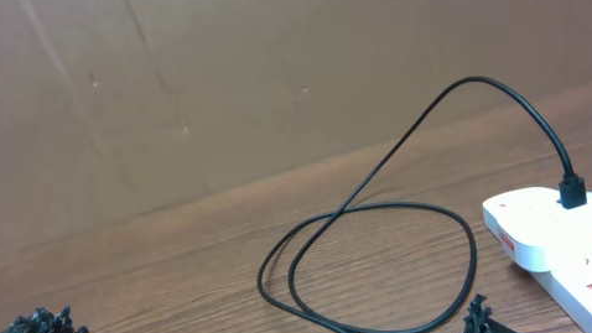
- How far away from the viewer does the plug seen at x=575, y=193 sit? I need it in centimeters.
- roughly 28.2 cm
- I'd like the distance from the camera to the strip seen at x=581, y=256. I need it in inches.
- roughly 11.0 in
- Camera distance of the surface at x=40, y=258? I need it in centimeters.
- roughly 63.7 cm
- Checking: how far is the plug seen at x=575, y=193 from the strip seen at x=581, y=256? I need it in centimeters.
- roughly 4.3 cm
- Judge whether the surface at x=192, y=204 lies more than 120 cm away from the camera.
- no
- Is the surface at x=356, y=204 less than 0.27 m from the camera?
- no
